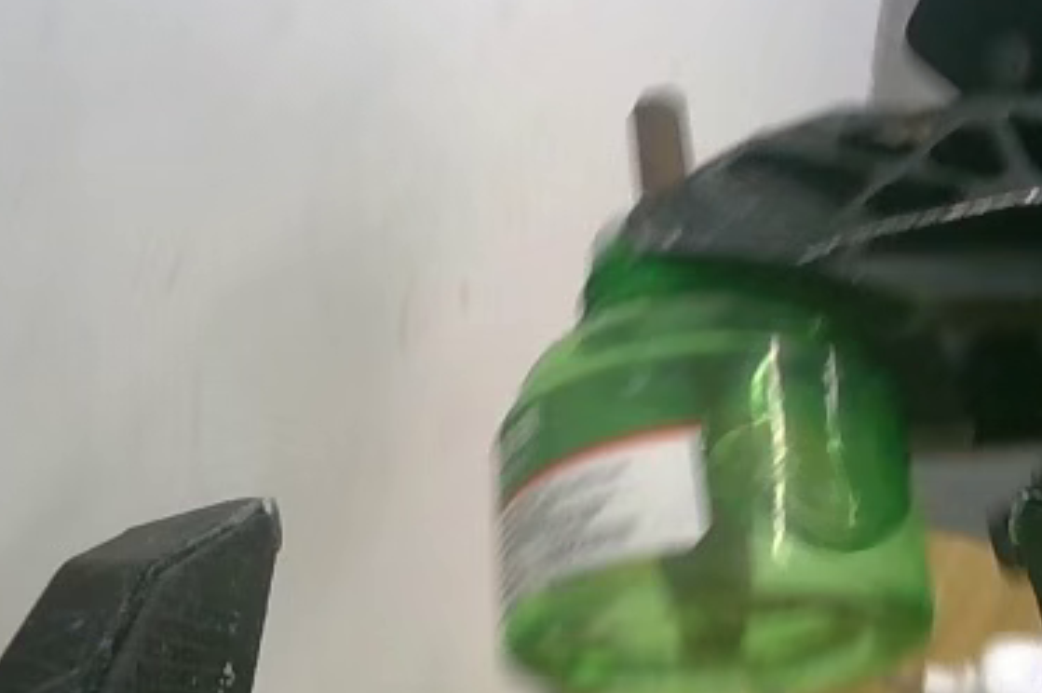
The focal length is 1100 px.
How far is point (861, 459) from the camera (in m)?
0.106
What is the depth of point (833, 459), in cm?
10.5
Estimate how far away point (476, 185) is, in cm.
28.6
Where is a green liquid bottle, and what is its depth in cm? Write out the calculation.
Position in the image: (708, 515)
Edges: (502, 478), (906, 469)
Span in pixels = sqrt((906 - 502)^2 + (478 - 469)^2) = 404 px
Real span ≈ 4.1 cm
Distance = focal length * real span / span in pixels = 1100 * 4.1 / 404 = 11.2 cm
